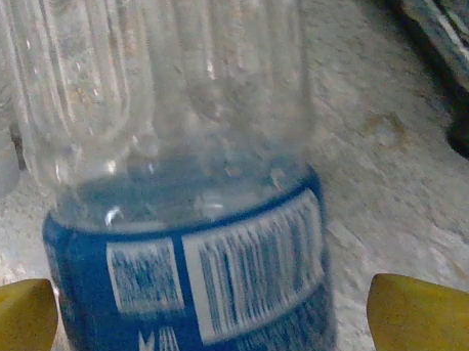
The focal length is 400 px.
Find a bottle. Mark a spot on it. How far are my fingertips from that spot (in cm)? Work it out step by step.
Where the fingertips would meet: at (212, 297), depth ≈ 9.3 cm
Bottle: at (148, 12), depth ≈ 11.9 cm
Ahead = object depth - fingertip depth = 11.9 - 9.3 = 2.6 cm
Right of the fingertips ≈ -1.9 cm
Down from the fingertips ≈ -7.5 cm
Total distance = sqrt(ahead^2 + right^2 + down^2) = sqrt(2.6^2 + (-1.9)^2 + (-7.5)^2) = 8.2 cm
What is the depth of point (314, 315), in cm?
7.7
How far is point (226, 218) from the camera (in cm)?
6.7
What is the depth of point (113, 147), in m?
0.126
